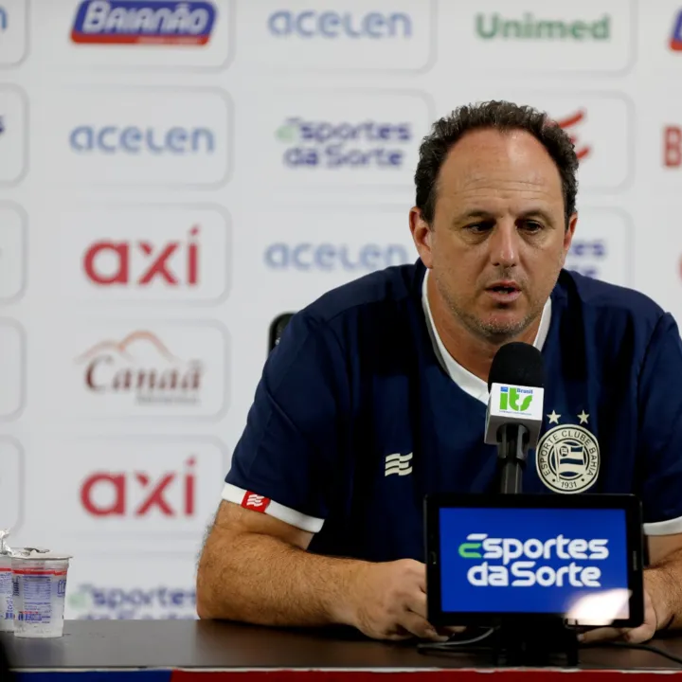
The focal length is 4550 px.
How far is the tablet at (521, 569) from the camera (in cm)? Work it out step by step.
Edges: (426, 560), (642, 560)
Actual size across the line of sight ≈ 19.1 cm
Size in the image = 642 - 426 = 216 px
Distance = focal length · actual size / size in the image = 4550 · 19.1 / 216 = 402.3 cm
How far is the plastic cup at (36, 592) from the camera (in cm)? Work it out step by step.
Edges: (39, 549), (39, 637)
Actual size across the line of sight ≈ 8.1 cm
Size in the image = 637 - 549 = 88 px
Distance = focal length · actual size / size in the image = 4550 · 8.1 / 88 = 418.8 cm
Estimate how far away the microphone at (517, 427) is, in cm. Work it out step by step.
Edges: (519, 342), (508, 494)
Actual size across the line of sight ≈ 13.8 cm
Size in the image = √((519 - 508)² + (494 - 342)²) = 152 px
Distance = focal length · actual size / size in the image = 4550 · 13.8 / 152 = 413.1 cm
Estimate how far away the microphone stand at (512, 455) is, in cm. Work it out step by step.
Edges: (524, 424), (523, 665)
Actual size across the line of sight ≈ 21.3 cm
Size in the image = √((524 - 523)² + (665 - 424)²) = 241 px
Distance = focal length · actual size / size in the image = 4550 · 21.3 / 241 = 402.1 cm
